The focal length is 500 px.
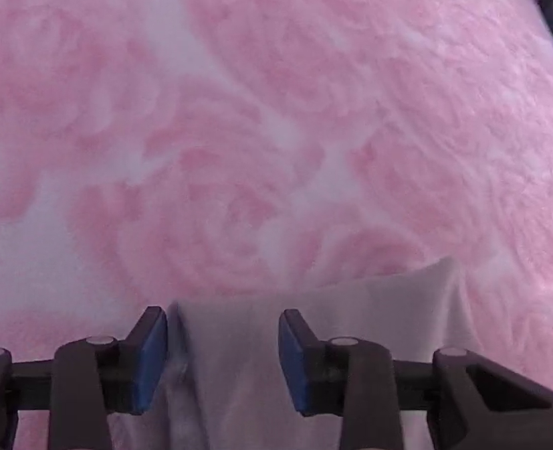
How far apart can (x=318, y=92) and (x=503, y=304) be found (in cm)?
19.3

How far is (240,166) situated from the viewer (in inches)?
9.75

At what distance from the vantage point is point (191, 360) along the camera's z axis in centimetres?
17.4

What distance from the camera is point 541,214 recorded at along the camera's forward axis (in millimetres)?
406

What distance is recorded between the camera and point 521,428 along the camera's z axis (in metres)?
0.07

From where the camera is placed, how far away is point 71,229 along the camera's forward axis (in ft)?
0.61

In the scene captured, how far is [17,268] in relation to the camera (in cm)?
16.8

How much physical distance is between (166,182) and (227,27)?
12.5cm

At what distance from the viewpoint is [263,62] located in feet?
0.96

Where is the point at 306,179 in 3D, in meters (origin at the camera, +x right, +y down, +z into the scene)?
(0.016, -0.024, 0.269)

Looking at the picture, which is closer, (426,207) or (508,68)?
(426,207)

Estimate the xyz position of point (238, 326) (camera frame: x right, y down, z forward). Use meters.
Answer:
(-0.014, 0.039, 0.189)

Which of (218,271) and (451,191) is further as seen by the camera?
(451,191)

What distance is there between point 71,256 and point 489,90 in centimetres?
43.1

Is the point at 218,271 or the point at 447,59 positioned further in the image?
the point at 447,59

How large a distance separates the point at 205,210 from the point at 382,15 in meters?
0.28

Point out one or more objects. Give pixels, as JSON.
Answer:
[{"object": "mauve-grey folded cloth", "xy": [348, 309]}]

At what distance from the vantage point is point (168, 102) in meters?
0.24
